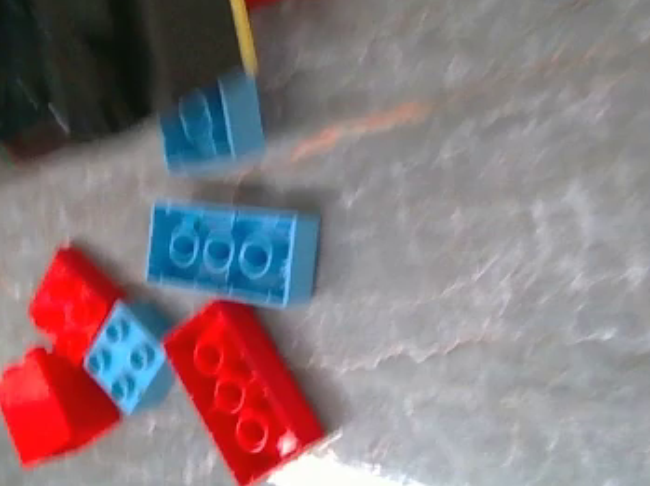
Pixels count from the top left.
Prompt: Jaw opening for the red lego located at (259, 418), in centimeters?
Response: 3.7 centimeters

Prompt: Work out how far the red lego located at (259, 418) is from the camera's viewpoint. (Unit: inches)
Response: 10.2 inches

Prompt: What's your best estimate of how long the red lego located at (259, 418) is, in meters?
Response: 0.062 meters

